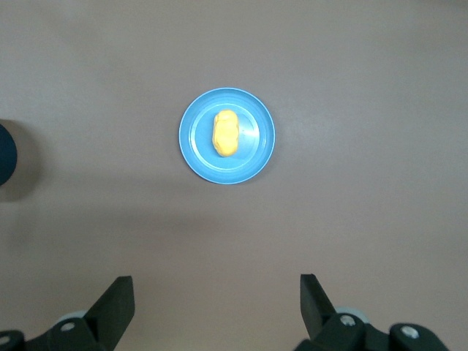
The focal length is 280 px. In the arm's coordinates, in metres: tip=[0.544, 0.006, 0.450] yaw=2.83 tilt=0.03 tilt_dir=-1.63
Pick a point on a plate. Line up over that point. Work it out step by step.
Plate: at (236, 168)
Where the gripper would land: (230, 186)
Offset right in the picture ≈ 0.014 m
Offset up in the picture ≈ 0.038 m
Picture right, in the arm's axes = (cos(yaw), sin(yaw)) = (cos(2.83), sin(2.83)) = (-0.952, 0.307)
Picture up, in the arm's axes = (-sin(yaw), cos(yaw)) = (-0.307, -0.952)
Move = offset right × picture right + offset up × picture up = 0.014 × (-0.952, 0.307) + 0.038 × (-0.307, -0.952) = (-0.025, -0.032) m
Goal = tip + move = (0.544, 0.006) + (-0.025, -0.032) = (0.519, -0.026) m
Length of the move = √((-0.025)² + (-0.032)²) = 0.041 m
Lined up before moving (within 0.02 m)? 0.041 ≥ 0.02, so no
